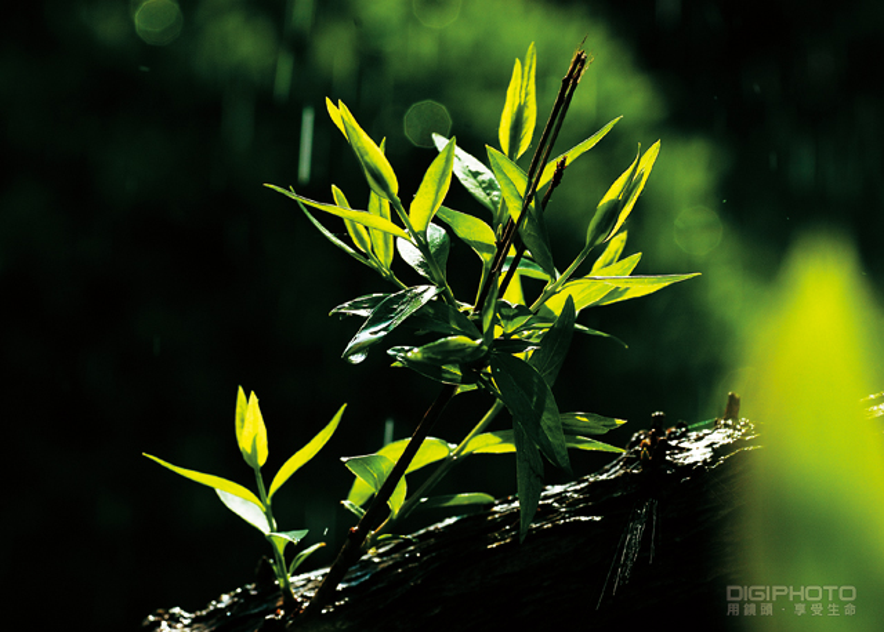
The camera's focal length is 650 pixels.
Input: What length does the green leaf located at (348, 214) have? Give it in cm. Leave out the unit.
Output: 4.5
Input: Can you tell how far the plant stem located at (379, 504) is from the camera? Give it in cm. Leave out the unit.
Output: 22.1
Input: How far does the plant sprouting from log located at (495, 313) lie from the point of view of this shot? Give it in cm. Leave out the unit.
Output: 19.7
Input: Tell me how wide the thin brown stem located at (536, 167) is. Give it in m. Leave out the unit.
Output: 0.004
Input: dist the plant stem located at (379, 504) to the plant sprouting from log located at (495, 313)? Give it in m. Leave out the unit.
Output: 0.078
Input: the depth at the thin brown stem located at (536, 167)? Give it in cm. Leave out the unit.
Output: 20.8
